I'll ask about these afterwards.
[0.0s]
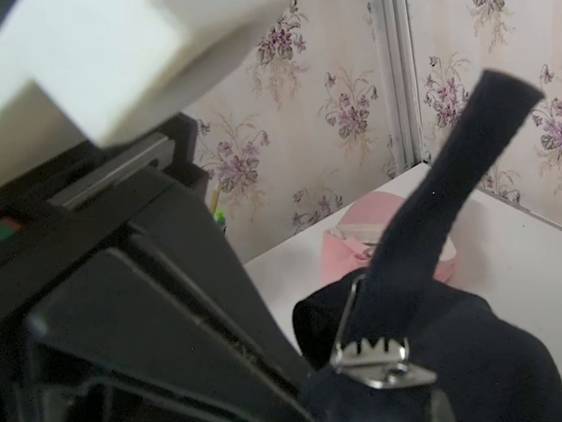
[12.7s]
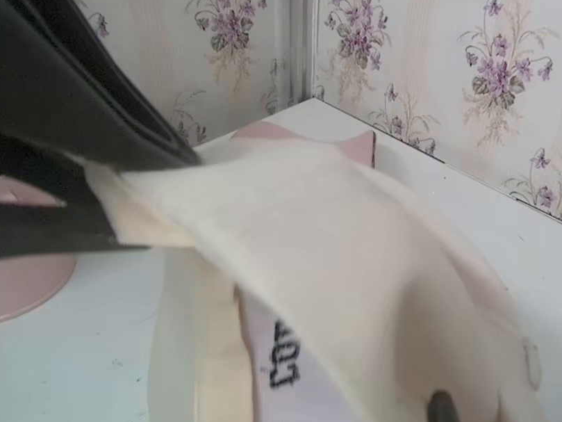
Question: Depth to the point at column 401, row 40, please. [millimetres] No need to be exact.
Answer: 610 millimetres.

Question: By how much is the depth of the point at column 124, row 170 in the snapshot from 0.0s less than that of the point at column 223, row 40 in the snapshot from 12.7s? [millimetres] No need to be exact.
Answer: 530 millimetres.

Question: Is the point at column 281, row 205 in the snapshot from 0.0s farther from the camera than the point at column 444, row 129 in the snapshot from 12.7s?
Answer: Yes.

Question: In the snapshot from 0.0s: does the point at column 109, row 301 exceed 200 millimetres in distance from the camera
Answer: No.

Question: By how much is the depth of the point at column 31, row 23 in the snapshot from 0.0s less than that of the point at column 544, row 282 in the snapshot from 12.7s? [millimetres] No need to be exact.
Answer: 355 millimetres.

